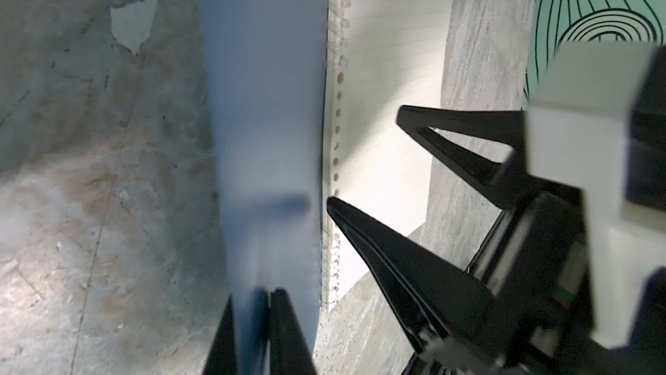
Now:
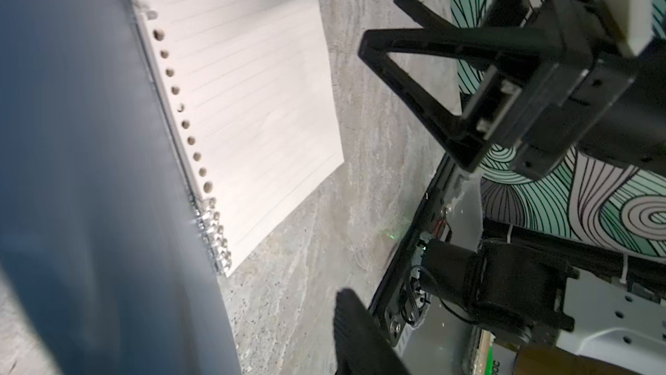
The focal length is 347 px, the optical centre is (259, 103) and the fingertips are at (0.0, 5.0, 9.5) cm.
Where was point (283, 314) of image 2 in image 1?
[348, 357]
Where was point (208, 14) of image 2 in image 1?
[372, 68]
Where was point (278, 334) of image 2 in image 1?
out of view
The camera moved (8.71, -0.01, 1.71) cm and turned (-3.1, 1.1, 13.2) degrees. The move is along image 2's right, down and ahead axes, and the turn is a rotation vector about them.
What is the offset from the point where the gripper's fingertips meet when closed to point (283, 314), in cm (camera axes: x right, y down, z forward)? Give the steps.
In image 1: (348, 357)
Lens distortion: small
Corrected for the turn = (348, 357) rotated by (3.1, -1.1, -13.2) degrees = (389, 303)
Shift in x = 389 - 283 = 106 px
Pixels from centre = 389 - 259 = 130 px
Depth = (focal length × move right - pixels from centre × move ahead) / shift = (347 × 8.71 - 130 × 1.71) / 106 = (3022.37 - 222.3) / 106 = 2800.07 / 106 = 26.4 cm
Right of the camera ≈ 1.8 cm
Down from the camera ≈ 15.0 cm
From the fingertips = (right, down, depth) - fingertips = (1.8, 15.0, 26.4) - (0.0, 5.0, 9.5) = (1.8, 10.0, 16.9) cm
Would closing now pinch that exact spot? no
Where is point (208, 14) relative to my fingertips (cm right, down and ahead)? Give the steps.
In image 1: (372, 68)
Lens distortion: small
Corrected for the turn = (372, 68) rotated by (3.1, -1.1, -13.2) degrees = (353, 25)
Shift in x = 353 - 208 = 145 px
Pixels from centre = 353 - 259 = 94 px
Depth = (focal length × move right - pixels from centre × move ahead) / shift = (347 × 8.71 - 94 × 1.71) / 145 = (3022.37 - 160.74) / 145 = 2861.63 / 145 = 19.7 cm
Right of the camera ≈ -2.9 cm
Down from the camera ≈ -4.7 cm
From the fingertips = (right, down, depth) - fingertips = (-2.9, -4.7, 19.7) - (0.0, 5.0, 9.5) = (-2.9, -9.7, 10.2) cm
Would closing now pinch that exact spot? no
